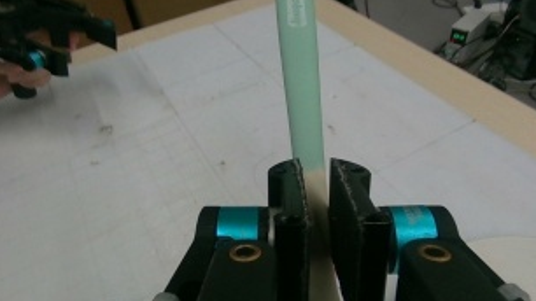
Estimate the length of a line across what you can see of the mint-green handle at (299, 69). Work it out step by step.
Actual size ≈ 1.1 cm
Edge pixels: (283, 71), (318, 68)
Size in the image = √((318 − 283)² + (71 − 68)²) = 35 px
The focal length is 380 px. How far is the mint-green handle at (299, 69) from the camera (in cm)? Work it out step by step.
Depth = focal length × actual size / size in the image = 380 × 1.1 / 35 = 11.9 cm
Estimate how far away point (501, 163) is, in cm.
33.5
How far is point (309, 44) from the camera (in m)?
0.120
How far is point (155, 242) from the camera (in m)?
0.321
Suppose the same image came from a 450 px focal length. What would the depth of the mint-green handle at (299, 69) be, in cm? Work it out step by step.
Depth = focal length × actual size / size in the image = 450 × 1.1 / 35 = 14.1 cm
